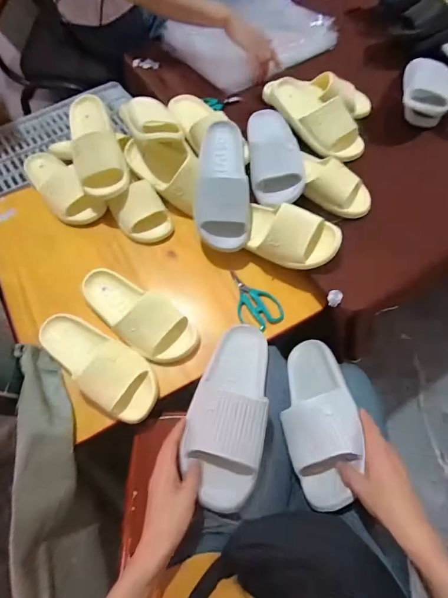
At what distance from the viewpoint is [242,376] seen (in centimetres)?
56.0

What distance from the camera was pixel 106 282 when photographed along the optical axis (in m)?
0.68

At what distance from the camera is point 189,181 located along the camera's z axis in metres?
0.75

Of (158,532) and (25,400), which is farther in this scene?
(25,400)

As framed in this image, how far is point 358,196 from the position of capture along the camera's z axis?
0.73 metres

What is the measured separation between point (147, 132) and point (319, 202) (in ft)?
1.29

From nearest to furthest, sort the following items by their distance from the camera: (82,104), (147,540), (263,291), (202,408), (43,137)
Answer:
(147,540), (202,408), (263,291), (82,104), (43,137)

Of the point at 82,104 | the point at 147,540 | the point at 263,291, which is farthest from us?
the point at 82,104

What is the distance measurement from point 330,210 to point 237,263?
225 millimetres

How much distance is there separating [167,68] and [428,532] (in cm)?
114.7

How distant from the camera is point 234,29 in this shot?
0.91 m

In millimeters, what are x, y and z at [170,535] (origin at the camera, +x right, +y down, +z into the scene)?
(-61, 269, 390)

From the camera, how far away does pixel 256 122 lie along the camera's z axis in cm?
78.5

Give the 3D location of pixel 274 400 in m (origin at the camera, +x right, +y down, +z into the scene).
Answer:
(0.083, 0.166, 0.558)

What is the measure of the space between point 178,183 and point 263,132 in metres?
0.22

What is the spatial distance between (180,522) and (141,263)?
50.0cm

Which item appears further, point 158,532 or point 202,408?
point 202,408

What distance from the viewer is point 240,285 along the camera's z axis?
69.9 centimetres

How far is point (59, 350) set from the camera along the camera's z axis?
644 millimetres

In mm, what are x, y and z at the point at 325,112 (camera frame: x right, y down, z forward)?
(241, -441, 812)

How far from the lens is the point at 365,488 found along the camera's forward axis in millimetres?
420

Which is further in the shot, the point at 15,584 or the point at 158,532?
the point at 15,584

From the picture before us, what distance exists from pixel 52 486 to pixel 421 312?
45.76 inches
